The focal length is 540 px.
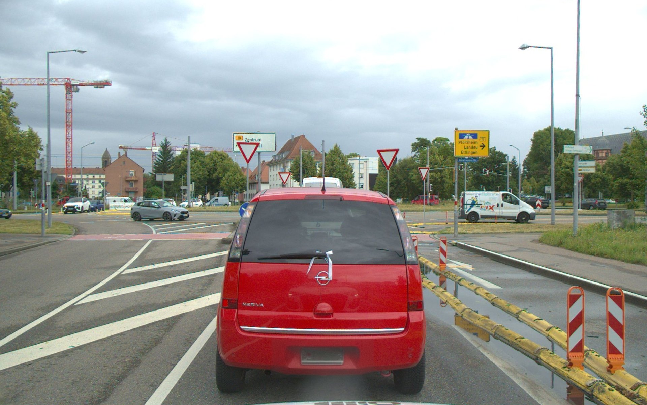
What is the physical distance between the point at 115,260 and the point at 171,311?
25.8ft

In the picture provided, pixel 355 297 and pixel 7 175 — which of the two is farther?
pixel 7 175

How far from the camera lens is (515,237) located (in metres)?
22.1

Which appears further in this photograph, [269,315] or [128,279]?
[128,279]

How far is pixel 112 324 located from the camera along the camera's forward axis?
6728 mm

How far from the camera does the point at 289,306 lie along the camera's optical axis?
12.7 feet

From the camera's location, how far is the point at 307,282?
386 centimetres

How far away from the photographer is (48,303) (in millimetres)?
8434

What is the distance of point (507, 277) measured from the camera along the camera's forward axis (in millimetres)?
11364

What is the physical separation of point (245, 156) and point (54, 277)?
337 inches

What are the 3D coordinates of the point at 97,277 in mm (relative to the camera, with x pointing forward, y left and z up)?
(11275, 4782, -1543)

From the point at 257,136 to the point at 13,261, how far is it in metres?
10.7

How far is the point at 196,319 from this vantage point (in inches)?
273

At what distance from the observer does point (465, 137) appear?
23.4 meters

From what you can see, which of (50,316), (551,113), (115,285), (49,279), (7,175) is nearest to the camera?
(50,316)

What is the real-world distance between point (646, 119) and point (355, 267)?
23.6 metres

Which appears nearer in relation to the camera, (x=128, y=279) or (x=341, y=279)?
(x=341, y=279)

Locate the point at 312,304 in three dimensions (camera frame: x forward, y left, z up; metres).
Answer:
(3.88, 0.12, -0.71)

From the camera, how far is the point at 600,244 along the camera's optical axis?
14.7 metres

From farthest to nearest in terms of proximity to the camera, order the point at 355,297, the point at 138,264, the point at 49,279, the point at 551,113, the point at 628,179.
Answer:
the point at 551,113, the point at 628,179, the point at 138,264, the point at 49,279, the point at 355,297

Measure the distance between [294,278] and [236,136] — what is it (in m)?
19.6

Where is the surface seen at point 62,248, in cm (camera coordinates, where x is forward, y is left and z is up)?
(1871, 915, -163)

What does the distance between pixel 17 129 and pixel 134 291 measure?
3080 cm
